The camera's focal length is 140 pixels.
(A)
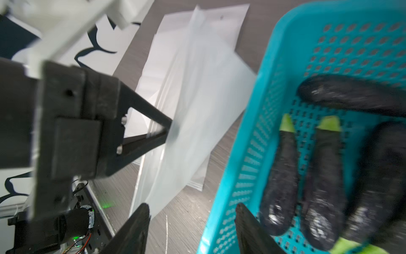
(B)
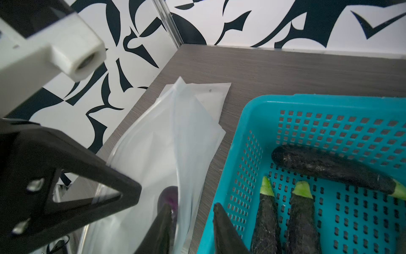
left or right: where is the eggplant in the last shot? Right
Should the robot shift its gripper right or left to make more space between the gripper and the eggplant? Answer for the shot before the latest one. Left
